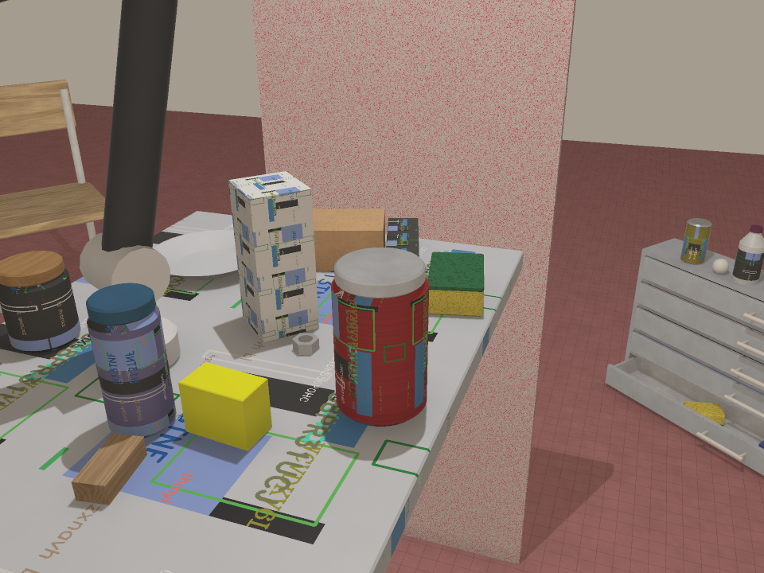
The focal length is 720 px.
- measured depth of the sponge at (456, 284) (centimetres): 86.1
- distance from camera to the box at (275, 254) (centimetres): 78.3
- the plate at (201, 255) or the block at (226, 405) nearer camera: block
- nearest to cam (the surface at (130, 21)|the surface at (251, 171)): surface at (130, 21)
